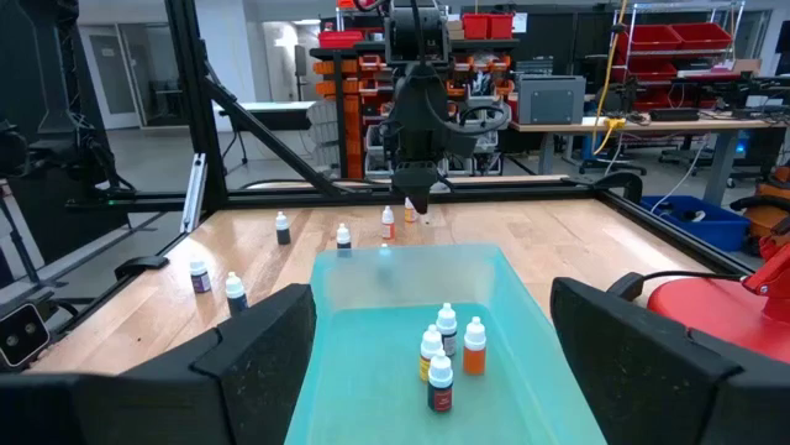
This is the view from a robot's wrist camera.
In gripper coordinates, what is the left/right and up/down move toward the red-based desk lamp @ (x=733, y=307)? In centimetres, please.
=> Right by 29.1cm, down by 13.8cm.
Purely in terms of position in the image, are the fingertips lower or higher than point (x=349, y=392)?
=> Higher.
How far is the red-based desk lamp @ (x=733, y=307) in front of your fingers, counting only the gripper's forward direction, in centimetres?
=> About 20.9cm.
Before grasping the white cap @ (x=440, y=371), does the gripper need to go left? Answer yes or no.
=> No.
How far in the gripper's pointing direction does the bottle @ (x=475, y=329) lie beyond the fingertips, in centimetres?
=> About 17.5cm.
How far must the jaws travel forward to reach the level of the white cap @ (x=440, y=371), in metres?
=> About 0.134m.
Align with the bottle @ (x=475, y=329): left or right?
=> Right.
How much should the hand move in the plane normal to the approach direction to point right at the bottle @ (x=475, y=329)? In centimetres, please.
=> Right by 5.3cm, down by 13.7cm.
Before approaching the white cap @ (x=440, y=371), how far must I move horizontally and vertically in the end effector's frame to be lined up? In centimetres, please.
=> Right by 2.0cm, down by 14.3cm.
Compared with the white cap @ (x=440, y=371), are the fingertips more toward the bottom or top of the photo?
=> Top.
